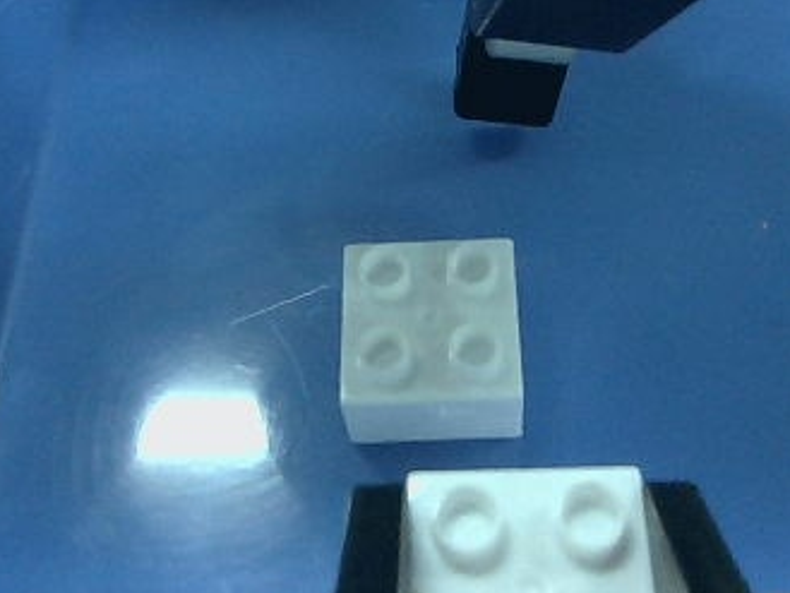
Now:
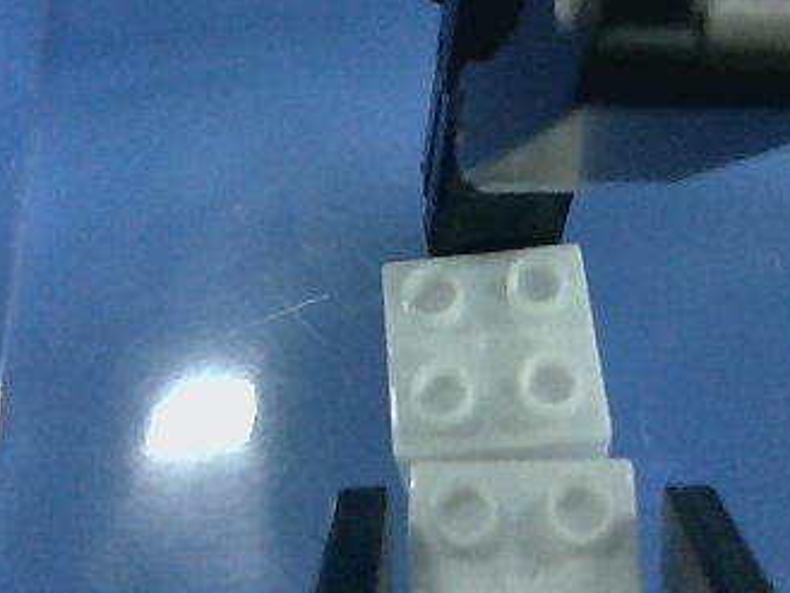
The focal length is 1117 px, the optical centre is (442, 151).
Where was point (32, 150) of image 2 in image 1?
[46, 154]
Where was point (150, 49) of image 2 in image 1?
[157, 72]
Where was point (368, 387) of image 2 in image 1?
[322, 381]
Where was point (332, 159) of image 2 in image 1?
[309, 180]
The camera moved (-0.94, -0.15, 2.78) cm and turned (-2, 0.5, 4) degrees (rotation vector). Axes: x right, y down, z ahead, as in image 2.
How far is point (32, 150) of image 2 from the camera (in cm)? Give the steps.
In image 1: (46, 154)
Lens distortion: small
With the camera's turn undone = (46, 154) rotated by (2, -0.5, -4) degrees = (35, 143)
Disparity in y = 143 - 150 = -7 px, too small to triangulate
Estimated depth ≈ 22.1 cm
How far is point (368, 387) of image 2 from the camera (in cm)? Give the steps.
In image 1: (322, 381)
Lens distortion: small
With the camera's turn undone = (322, 381) rotated by (2, -0.5, -4) degrees = (328, 349)
Disparity in x = 328 - 368 = -40 px
Pixels from centre = 328 - 442 = -114 px
Depth = (focal length · move right - pixels from centre · move ahead) / disparity = (1117 · (-0.94) - (-114) · 2.78) / (-40) = (-1049.98 - (-316.92)) / (-40) = -733.06 / (-40) = 18.3 cm
